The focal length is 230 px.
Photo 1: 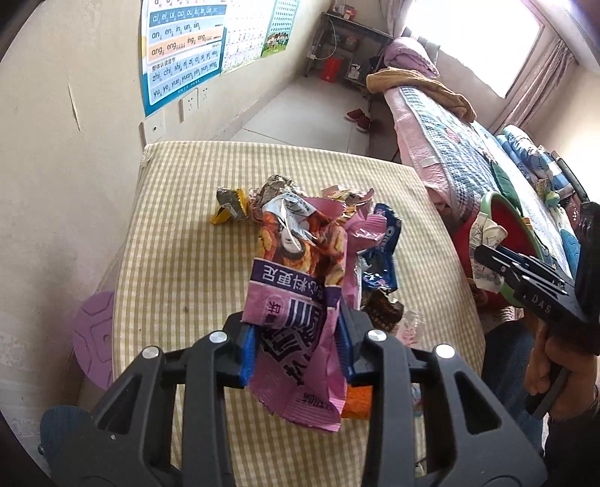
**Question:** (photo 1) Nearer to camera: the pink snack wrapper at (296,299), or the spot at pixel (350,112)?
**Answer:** The pink snack wrapper at (296,299)

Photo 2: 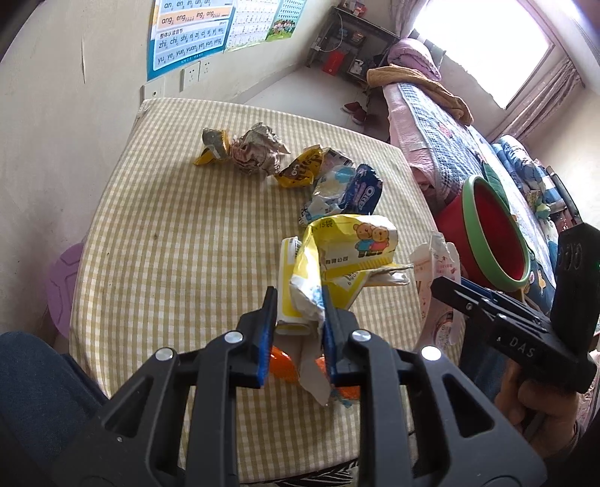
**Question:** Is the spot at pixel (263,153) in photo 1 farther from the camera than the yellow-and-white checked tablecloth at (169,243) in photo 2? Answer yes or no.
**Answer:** Yes

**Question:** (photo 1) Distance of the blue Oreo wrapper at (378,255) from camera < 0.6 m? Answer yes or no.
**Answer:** Yes

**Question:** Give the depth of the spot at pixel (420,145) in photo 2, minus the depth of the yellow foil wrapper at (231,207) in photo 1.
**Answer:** 0.270 m

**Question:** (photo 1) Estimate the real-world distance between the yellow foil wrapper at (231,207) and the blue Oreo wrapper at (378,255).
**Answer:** Around 0.202 m

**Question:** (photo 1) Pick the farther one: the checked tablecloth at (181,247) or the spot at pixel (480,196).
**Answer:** The spot at pixel (480,196)

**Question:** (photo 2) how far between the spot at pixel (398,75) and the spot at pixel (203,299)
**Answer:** Around 1.526 m

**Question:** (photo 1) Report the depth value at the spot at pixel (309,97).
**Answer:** Around 1.589 m

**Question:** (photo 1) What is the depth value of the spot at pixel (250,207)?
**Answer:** Around 0.257 m

